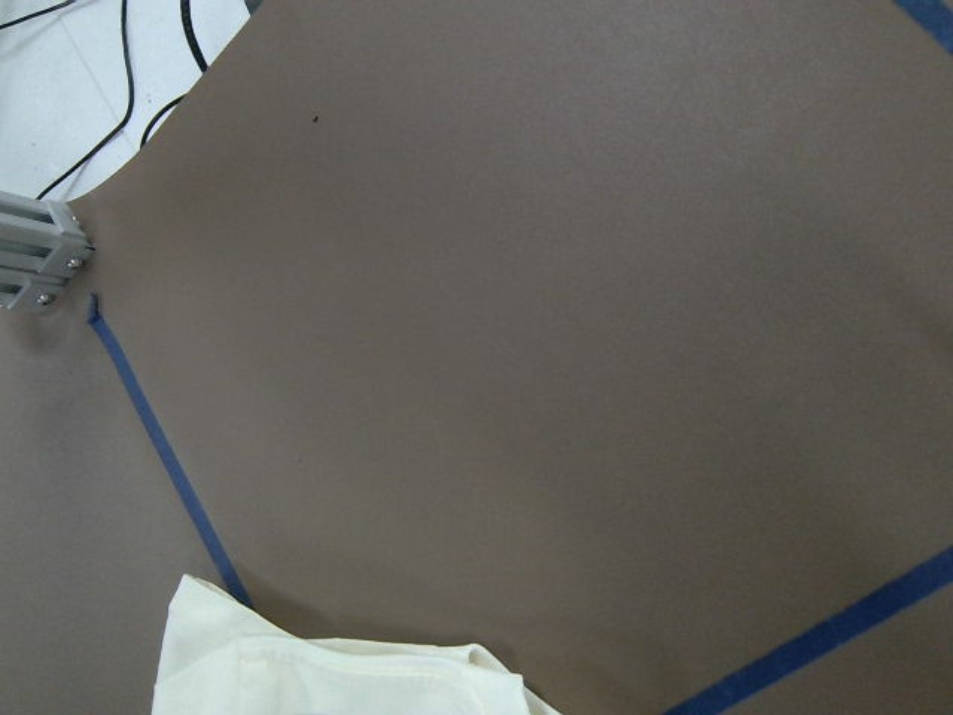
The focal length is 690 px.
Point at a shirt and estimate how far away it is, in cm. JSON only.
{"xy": [328, 669], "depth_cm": 33.4}
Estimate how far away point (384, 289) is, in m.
0.34
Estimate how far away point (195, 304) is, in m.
0.39
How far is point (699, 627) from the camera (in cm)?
26.8
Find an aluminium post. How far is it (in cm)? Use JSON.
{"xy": [39, 261], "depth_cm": 39.5}
